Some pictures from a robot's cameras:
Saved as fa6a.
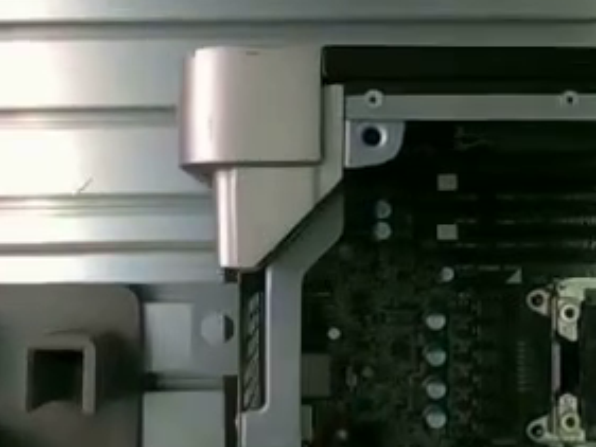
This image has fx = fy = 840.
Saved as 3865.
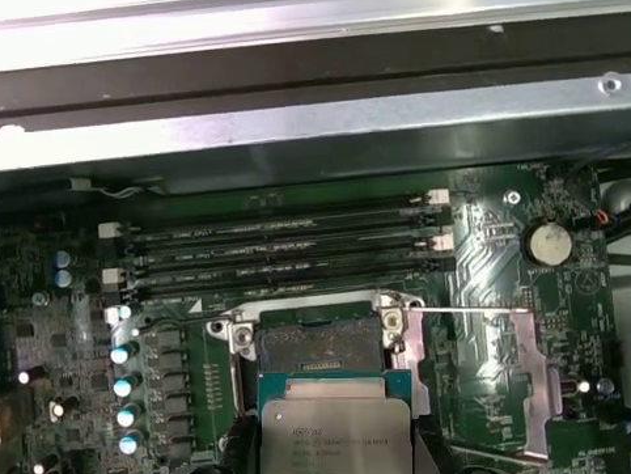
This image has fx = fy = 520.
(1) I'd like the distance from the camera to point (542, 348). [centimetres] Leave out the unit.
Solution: 25.1
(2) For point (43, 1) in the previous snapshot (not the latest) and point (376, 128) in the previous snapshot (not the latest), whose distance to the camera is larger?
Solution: point (43, 1) in the previous snapshot (not the latest)
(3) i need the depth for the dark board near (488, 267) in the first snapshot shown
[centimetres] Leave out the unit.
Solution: 35.9
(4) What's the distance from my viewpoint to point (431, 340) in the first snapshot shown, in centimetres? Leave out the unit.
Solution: 35.8
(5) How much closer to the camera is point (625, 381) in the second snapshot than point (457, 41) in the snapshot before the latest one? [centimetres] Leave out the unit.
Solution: 11.9
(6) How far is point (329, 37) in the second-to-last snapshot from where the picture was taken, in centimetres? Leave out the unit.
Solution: 38.3
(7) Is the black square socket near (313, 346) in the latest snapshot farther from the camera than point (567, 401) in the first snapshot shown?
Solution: no
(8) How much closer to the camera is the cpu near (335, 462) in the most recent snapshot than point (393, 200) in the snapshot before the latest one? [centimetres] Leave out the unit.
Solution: 21.2
